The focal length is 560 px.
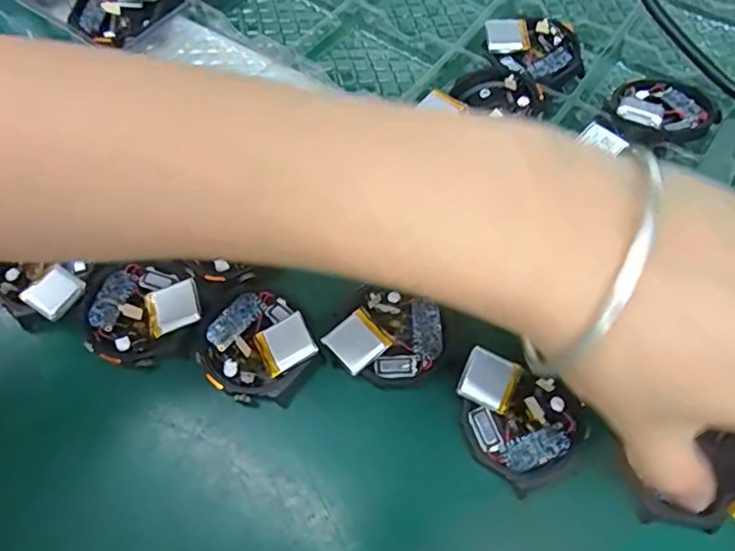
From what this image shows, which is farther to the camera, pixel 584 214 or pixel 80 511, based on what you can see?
pixel 80 511

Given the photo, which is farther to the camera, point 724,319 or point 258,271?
point 258,271

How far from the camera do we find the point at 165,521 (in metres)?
0.35

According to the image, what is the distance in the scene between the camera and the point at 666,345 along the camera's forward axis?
129mm

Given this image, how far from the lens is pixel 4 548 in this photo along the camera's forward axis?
31.6cm

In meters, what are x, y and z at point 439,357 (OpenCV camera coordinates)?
(0.031, 0.035, 0.240)

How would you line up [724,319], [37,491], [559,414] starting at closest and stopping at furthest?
[724,319], [559,414], [37,491]

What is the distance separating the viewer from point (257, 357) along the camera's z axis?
24.3cm

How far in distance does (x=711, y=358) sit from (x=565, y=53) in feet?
0.76

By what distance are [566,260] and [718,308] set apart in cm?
3.6

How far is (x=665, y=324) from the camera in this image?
12.6cm

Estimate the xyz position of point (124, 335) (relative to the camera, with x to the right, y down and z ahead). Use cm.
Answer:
(-10.8, 2.7, 25.2)

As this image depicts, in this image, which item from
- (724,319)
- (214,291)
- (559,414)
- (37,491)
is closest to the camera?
(724,319)

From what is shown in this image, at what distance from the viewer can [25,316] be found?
255mm

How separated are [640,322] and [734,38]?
0.938 ft

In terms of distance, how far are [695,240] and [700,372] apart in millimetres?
31

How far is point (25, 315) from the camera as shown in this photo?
25.4 cm

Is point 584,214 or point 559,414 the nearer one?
point 584,214

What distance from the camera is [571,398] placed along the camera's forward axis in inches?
9.21

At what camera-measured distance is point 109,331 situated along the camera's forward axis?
251 mm

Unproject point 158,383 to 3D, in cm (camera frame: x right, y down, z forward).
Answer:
(-12.4, 6.4, 33.3)

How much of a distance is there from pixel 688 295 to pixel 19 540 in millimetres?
361
